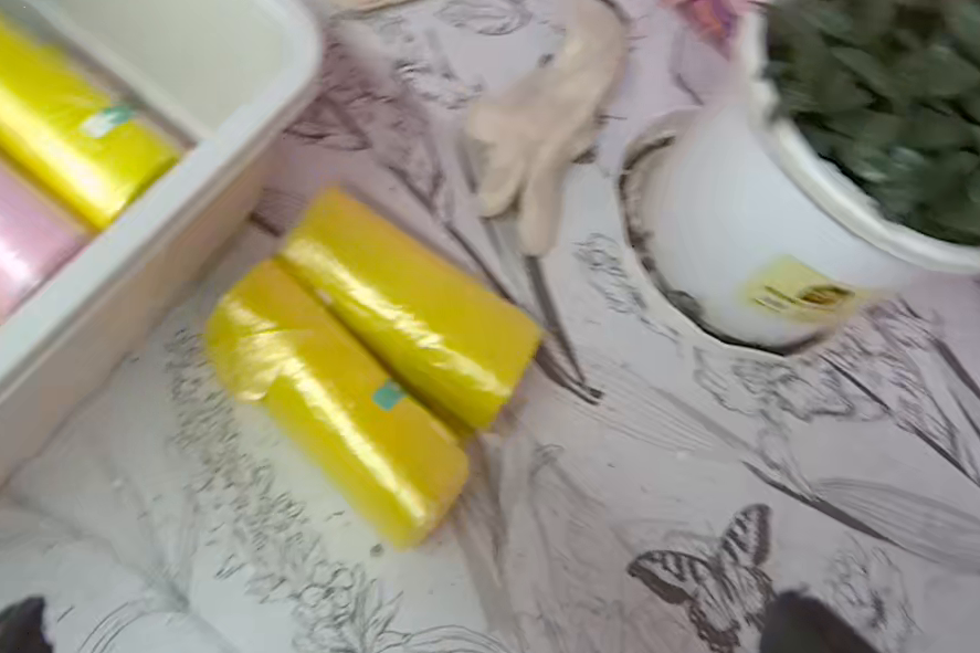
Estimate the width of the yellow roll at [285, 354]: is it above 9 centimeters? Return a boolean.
False

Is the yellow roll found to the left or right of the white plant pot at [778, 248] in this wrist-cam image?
Left.

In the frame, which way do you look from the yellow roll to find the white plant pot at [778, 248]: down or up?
Up.

